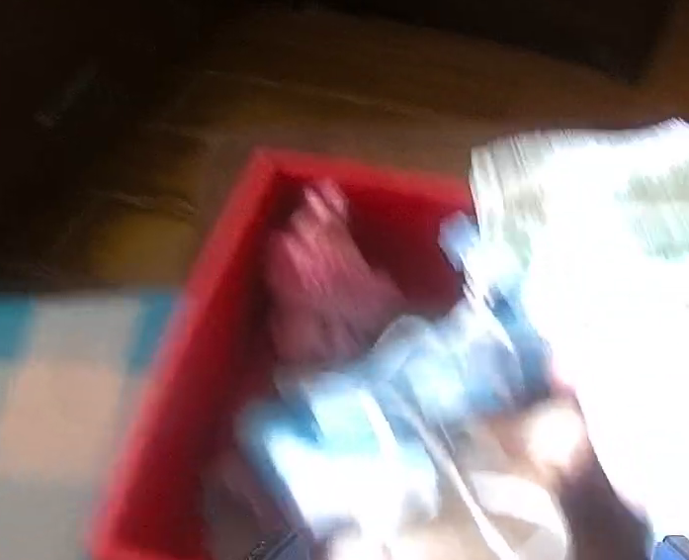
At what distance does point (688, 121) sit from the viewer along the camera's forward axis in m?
0.910

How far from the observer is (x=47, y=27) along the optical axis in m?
0.597

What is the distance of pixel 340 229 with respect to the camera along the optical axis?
1.016 feet

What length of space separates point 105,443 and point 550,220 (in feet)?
0.677

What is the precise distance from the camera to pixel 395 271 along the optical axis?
33.7 centimetres

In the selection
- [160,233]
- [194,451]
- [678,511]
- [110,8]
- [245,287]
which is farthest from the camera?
[160,233]

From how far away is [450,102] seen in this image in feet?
2.977

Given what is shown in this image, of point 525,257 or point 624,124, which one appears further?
point 624,124

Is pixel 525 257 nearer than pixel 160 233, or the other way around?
pixel 525 257

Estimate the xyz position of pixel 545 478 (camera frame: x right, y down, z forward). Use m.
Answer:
(0.065, 0.065, 0.231)

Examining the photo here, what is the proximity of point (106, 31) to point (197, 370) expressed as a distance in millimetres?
544

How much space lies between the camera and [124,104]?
89.7 centimetres

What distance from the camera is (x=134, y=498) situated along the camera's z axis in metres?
0.223

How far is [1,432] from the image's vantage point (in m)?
0.304

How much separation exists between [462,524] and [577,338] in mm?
79

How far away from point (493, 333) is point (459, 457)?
0.210 ft

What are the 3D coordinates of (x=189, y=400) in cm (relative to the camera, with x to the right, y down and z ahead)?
(-5.6, 4.1, 25.9)

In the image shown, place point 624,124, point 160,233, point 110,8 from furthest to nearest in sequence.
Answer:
point 624,124, point 160,233, point 110,8

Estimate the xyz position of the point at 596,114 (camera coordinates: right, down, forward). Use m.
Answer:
(0.316, -0.221, 0.902)

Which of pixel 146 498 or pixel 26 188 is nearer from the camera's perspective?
pixel 146 498

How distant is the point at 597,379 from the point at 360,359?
0.096 m

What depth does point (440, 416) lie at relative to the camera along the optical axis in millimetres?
238

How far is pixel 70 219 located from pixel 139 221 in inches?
3.20
